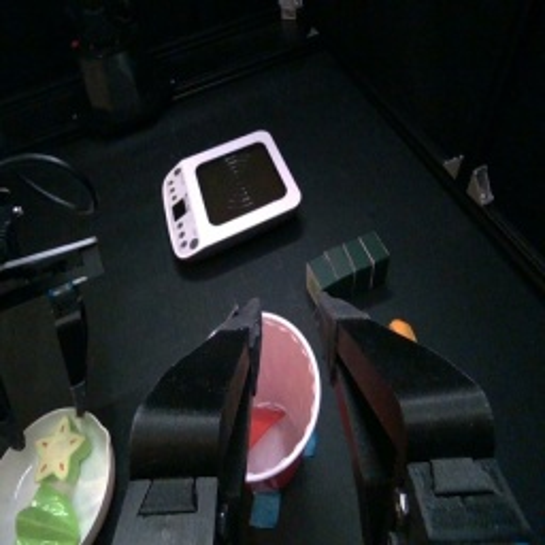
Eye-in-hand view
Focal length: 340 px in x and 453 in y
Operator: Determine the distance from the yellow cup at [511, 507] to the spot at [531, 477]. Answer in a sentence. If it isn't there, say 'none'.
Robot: none
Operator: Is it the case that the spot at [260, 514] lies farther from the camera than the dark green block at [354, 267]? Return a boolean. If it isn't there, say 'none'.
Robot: false
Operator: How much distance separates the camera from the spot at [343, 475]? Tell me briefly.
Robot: About 33cm from the camera.
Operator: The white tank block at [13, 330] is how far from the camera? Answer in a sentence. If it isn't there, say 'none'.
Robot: none
